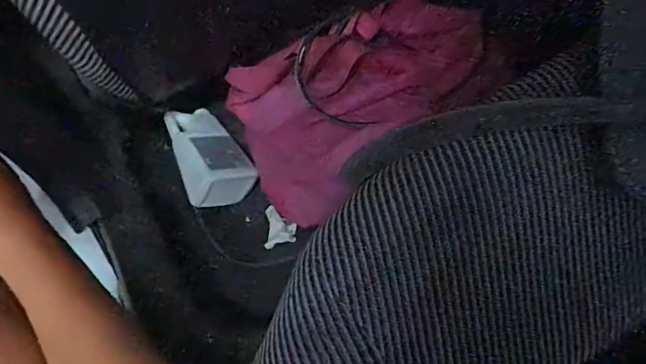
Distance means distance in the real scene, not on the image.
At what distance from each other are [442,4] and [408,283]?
0.41 metres

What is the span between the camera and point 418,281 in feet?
1.03

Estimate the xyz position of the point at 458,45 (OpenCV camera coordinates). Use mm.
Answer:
(162, -164, 570)

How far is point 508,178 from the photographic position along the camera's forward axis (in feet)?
1.07

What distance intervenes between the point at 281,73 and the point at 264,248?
233 millimetres

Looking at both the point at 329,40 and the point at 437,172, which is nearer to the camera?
the point at 437,172

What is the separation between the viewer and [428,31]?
1.939 feet

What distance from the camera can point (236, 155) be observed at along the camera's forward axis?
2.135ft

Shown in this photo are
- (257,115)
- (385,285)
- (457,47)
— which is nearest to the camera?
(385,285)

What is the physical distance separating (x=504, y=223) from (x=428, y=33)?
13.46 inches

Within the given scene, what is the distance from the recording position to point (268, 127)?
63.1 cm

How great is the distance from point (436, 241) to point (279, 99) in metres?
0.37

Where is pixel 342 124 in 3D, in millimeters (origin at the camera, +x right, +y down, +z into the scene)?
(24, -71, 586)

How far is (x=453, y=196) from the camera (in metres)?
0.32

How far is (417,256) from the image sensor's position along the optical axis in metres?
0.32

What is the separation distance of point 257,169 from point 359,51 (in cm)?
20.5

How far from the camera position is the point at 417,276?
1.029 ft

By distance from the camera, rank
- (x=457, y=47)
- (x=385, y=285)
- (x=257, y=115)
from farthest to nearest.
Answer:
(x=257, y=115), (x=457, y=47), (x=385, y=285)

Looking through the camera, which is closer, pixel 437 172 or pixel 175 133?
pixel 437 172

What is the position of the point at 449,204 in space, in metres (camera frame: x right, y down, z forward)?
(0.086, 0.015, 0.323)

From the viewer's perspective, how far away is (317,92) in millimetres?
604

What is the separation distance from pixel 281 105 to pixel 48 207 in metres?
0.29

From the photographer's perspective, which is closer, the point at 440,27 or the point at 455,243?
the point at 455,243
